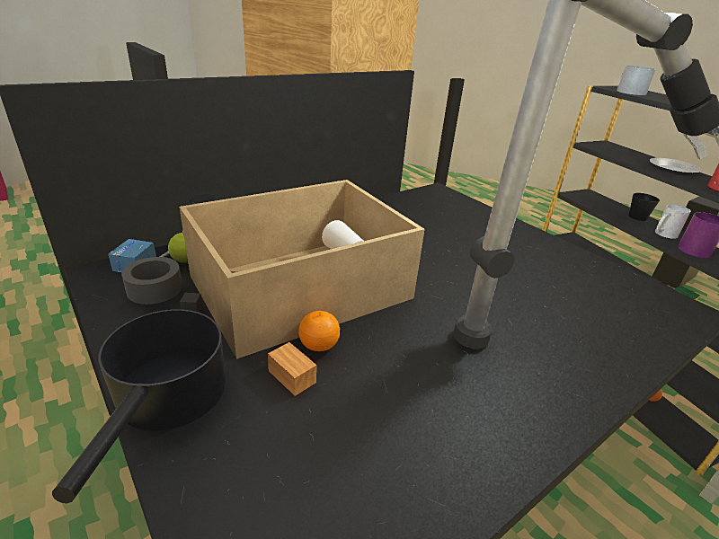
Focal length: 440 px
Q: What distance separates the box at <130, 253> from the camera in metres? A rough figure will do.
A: I'd say 0.97 m.
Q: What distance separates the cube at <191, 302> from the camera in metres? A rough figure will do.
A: I'd say 0.86 m.
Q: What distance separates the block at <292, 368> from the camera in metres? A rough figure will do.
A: I'd say 0.71 m.
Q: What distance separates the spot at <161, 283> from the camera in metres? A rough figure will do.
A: I'd say 0.88 m.
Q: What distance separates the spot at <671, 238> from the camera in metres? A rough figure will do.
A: I'd say 1.48 m.
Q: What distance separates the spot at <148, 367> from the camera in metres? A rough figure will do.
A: I'd say 0.74 m.
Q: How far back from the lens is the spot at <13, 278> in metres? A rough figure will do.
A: Approximately 2.10 m.
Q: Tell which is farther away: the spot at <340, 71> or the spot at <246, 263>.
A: The spot at <340, 71> is the farther one.
